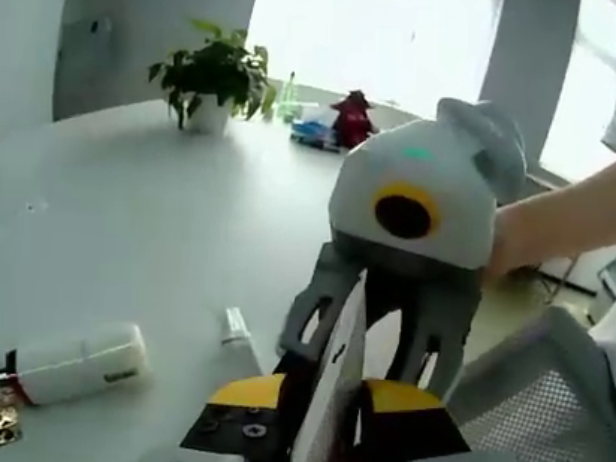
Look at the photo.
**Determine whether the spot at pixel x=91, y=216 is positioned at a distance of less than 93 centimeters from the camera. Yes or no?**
Yes.

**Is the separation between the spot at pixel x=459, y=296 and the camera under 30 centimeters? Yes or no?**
Yes.

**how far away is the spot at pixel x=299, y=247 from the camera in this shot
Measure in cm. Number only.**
46.2

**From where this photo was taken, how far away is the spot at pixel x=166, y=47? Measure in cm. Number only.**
219.9

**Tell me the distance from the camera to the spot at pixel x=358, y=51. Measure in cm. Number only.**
204.4

